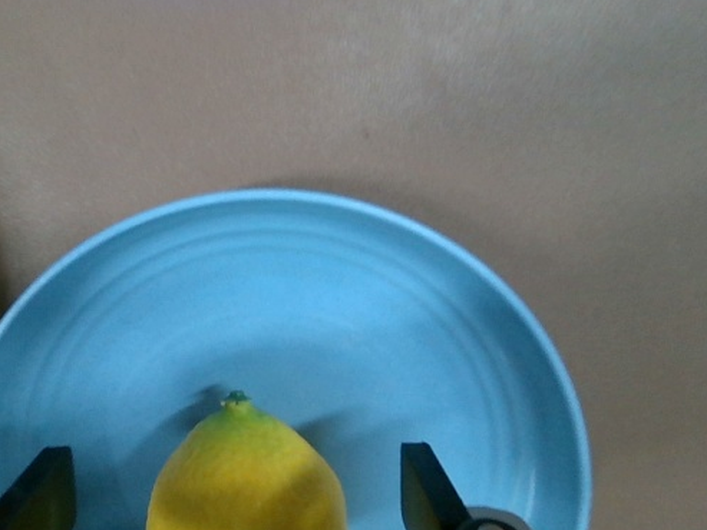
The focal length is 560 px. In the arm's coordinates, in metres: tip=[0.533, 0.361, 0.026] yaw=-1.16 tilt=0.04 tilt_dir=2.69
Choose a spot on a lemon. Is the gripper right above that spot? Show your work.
Lemon: pixel (243, 504)
Where the gripper would land: (239, 451)
Gap right in the image ≈ 0.002 m
Gap up in the image ≈ -0.002 m
Image right, in the arm's axes = (cos(yaw), sin(yaw)) = (cos(-1.16), sin(-1.16)) = (0.399, -0.917)
Image up, in the arm's axes = (-sin(yaw), cos(yaw)) = (0.917, 0.399)
Move = gap right × image right + gap up × image up = 0.002 × (0.399, -0.917) + (-0.002) × (0.917, 0.399) = (-0.001, -0.003) m
New position = tip + move = (0.533, 0.361) + (-0.001, -0.003) = (0.532, 0.358) m
Distance to move = √((-0.001)² + (-0.003)²) = 0.003 m
Lined up (within 0.02 m)? 0.003 < 0.02, so yes
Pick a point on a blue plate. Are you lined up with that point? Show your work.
Blue plate: pixel (273, 291)
Where the gripper would land: (239, 451)
Gap right in the image ≈ 0.010 m
Gap up in the image ≈ 0.045 m
Image right, in the arm's axes = (cos(yaw), sin(yaw)) = (cos(-1.16), sin(-1.16)) = (0.399, -0.917)
Image up, in the arm's axes = (-sin(yaw), cos(yaw)) = (0.917, 0.399)
Move = gap right × image right + gap up × image up = 0.010 × (0.399, -0.917) + 0.045 × (0.917, 0.399) = (0.045, 0.009) m
New position = tip + move = (0.533, 0.361) + (0.045, 0.009) = (0.578, 0.370) m
Distance to move = √(0.045² + 0.009²) = 0.046 m
Lined up (within 0.02 m)? 0.046 ≥ 0.02, so no
